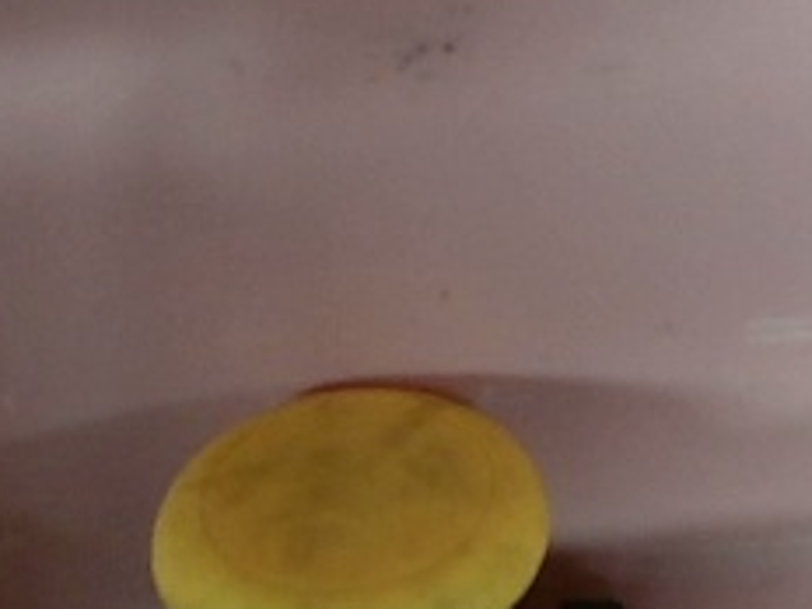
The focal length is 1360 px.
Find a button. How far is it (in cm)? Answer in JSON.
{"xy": [348, 540], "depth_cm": 12.7}
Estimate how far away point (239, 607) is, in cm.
12.3
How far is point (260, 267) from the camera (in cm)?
14.4
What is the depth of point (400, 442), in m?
0.137
